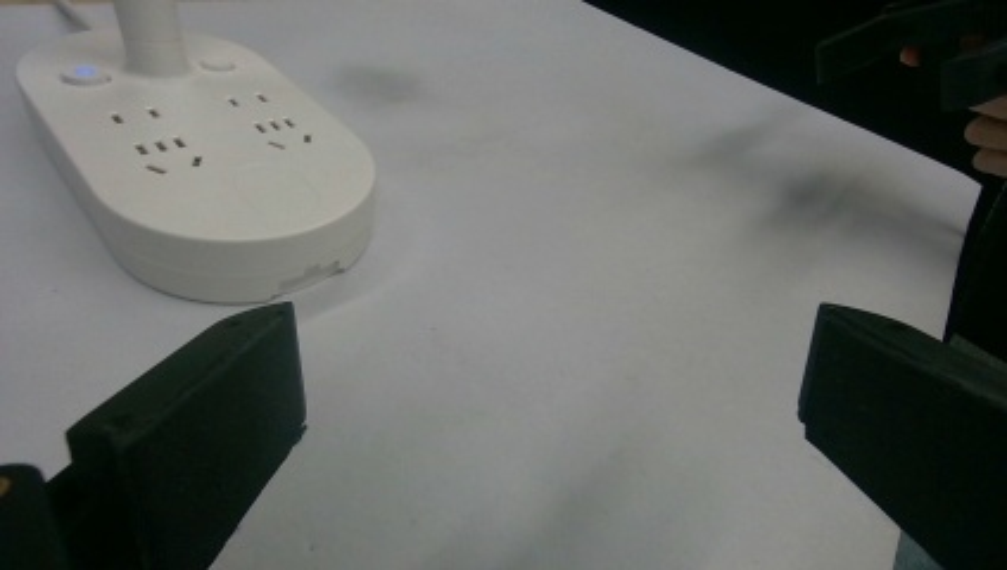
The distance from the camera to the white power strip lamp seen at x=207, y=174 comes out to one hundred eighty-five millimetres.
